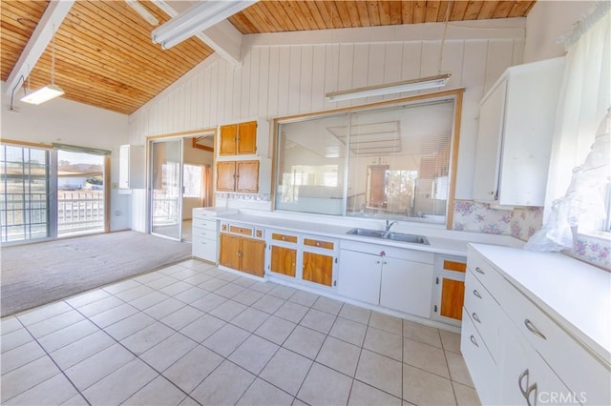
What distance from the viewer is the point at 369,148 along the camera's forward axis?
9.82ft

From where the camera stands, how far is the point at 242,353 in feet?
5.91

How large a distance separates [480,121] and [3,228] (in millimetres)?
7988

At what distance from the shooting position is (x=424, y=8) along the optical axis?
246 cm

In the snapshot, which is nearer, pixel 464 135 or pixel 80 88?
pixel 464 135

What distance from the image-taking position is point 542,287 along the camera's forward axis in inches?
40.3

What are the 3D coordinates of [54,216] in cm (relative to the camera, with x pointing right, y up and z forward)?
(-544, -30, 474)

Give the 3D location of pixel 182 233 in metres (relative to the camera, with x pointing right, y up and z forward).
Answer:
(-3.16, -0.77, 5.62)

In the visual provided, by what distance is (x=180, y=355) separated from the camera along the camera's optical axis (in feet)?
5.72

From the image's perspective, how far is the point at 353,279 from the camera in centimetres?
255

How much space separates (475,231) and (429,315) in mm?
1072

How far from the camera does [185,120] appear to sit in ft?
15.6

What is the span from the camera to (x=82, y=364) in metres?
1.62

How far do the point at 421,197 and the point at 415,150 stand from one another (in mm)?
598

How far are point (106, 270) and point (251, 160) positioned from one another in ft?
8.92

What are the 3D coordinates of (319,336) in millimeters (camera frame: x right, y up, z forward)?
(129, -1249, 2033)

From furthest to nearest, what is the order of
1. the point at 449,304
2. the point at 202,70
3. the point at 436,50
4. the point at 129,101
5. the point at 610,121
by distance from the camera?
the point at 129,101 > the point at 202,70 > the point at 436,50 > the point at 449,304 > the point at 610,121

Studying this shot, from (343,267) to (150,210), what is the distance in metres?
5.32

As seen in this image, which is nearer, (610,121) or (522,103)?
(610,121)

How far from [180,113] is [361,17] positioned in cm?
406

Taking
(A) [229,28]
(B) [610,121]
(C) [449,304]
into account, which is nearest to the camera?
(B) [610,121]

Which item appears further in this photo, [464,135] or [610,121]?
[464,135]

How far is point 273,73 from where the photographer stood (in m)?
3.59
